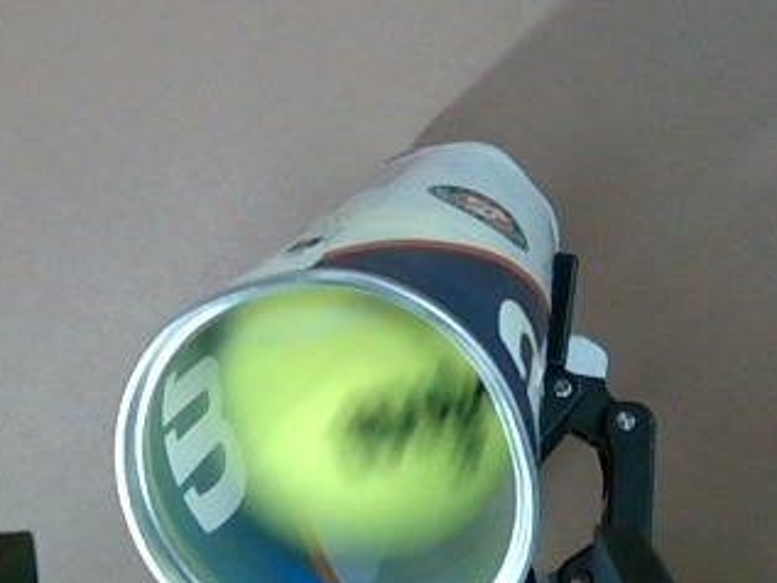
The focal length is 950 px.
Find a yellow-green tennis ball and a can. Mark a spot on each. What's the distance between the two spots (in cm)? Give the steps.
Yellow-green tennis ball: at (366, 427), depth ≈ 16.4 cm
Can: at (334, 574), depth ≈ 16.5 cm
Offset across the image ≈ 2.6 cm
Depth offset = 16.5 − 16.4 = 0.1 cm
Straight-line distance = √(offset across the image² + depth offset²) = √(2.6² + 0.1²) = 2.6 cm
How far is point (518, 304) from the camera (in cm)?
17.2
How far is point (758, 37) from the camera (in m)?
0.322
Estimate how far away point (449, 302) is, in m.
0.146
